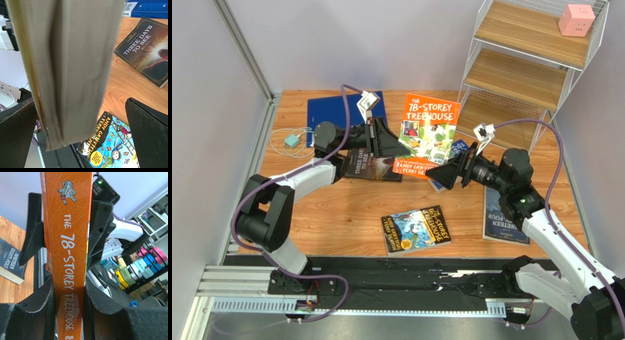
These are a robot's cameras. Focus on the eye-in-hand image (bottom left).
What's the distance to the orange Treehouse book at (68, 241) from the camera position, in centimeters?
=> It's about 8.8 cm away.
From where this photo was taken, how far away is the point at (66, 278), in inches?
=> Roughly 4.0 in.
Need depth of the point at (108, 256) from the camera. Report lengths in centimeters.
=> Approximately 59.6 cm.
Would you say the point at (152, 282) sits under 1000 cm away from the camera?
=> Yes.
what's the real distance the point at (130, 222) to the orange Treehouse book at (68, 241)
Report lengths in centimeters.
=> My estimate is 46.1 cm.
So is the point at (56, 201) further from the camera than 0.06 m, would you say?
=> Yes.
